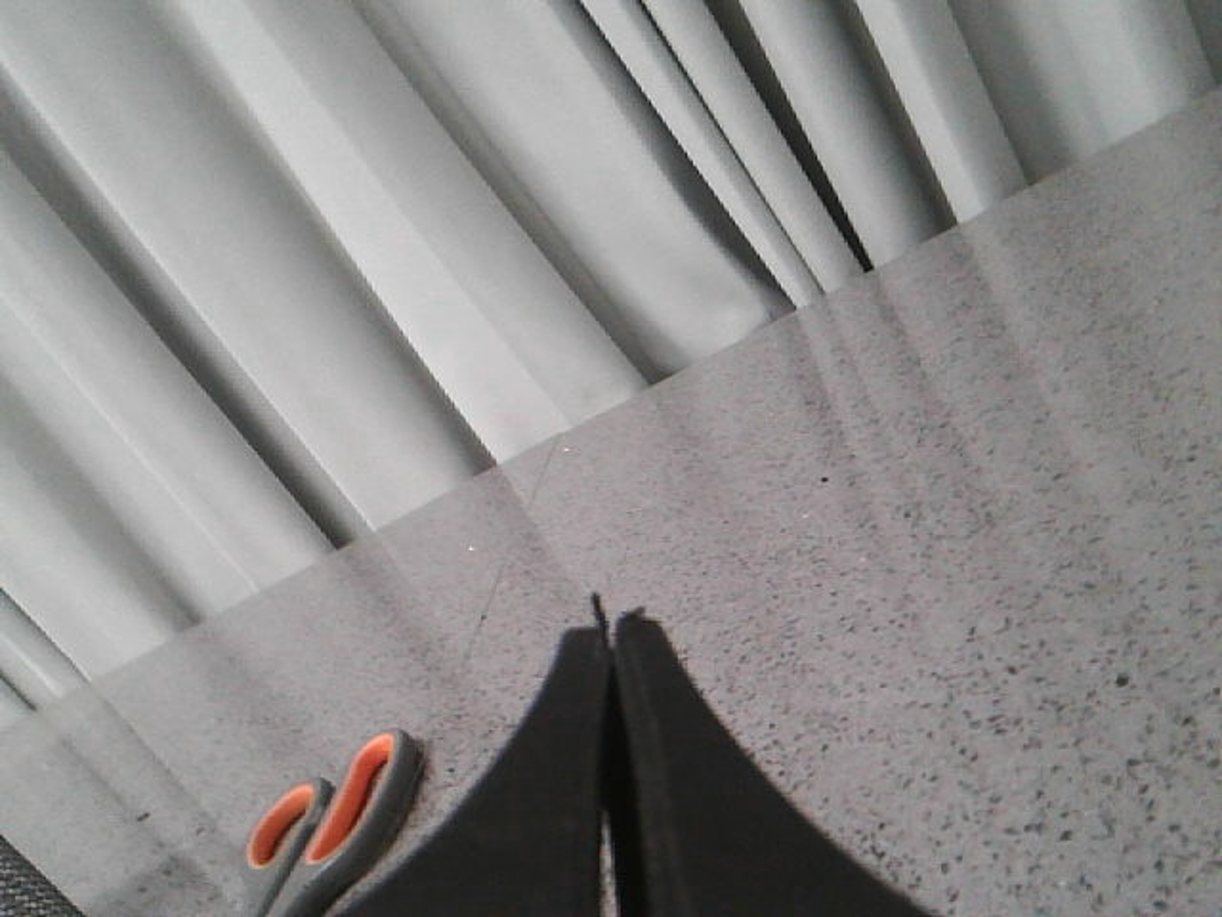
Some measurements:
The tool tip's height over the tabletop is 10.6 cm.
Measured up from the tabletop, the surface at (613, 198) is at 12.0 cm.
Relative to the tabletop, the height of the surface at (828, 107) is 10.0 cm.
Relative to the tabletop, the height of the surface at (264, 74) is 30.3 cm.
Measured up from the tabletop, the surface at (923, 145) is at 4.9 cm.
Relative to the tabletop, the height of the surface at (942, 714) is 0.0 cm.
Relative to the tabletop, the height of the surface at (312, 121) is 26.4 cm.
